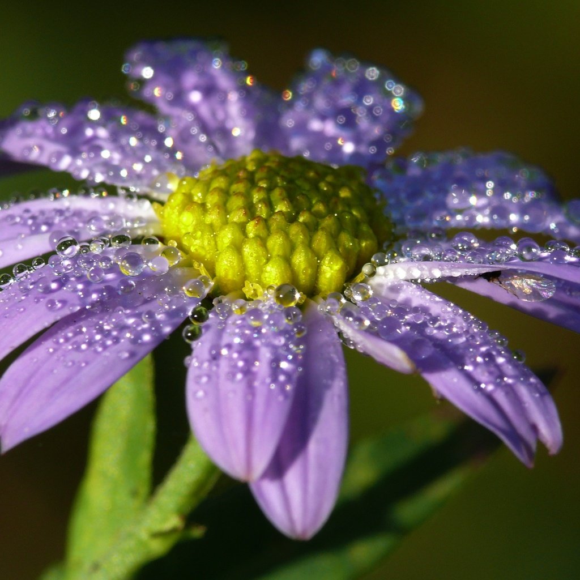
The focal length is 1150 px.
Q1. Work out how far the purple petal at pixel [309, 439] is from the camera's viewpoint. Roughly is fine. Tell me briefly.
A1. Close to 2 in.

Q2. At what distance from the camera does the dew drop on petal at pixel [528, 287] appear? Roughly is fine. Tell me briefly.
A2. Roughly 2 in.

